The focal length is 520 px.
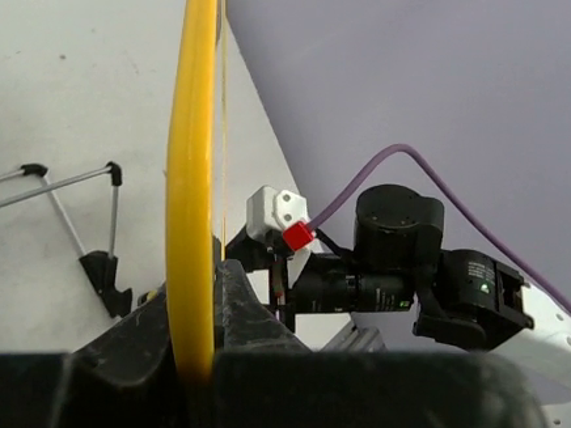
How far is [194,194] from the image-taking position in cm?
6.5

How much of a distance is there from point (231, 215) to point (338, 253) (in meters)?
0.281

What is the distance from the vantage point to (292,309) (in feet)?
1.454

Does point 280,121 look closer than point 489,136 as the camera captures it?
No

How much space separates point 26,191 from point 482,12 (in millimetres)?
660

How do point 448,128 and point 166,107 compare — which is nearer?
point 166,107

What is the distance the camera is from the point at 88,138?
0.557m

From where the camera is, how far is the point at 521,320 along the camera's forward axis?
44.7cm

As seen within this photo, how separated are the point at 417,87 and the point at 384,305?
0.467m

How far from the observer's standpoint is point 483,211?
0.822 metres

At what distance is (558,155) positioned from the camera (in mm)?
762

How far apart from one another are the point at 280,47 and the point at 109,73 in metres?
0.378

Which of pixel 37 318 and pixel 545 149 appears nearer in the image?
pixel 37 318

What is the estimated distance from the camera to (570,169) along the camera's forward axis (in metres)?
0.759

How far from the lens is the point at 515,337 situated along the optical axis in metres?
0.451

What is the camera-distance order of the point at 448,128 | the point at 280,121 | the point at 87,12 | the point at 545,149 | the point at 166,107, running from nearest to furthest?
the point at 87,12 < the point at 166,107 < the point at 545,149 < the point at 448,128 < the point at 280,121

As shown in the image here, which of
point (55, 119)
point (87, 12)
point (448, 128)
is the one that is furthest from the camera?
point (448, 128)

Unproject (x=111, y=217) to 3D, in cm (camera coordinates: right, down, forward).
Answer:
(-19.2, 0.4, 55.1)

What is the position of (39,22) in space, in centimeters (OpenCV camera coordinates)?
(-27.6, -21.6, 54.9)

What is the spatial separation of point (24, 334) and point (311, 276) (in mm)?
259

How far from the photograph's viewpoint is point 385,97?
848mm

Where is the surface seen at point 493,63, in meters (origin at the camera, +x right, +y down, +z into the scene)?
(0.297, -0.217, 0.771)

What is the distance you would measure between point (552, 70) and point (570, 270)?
28.7 centimetres
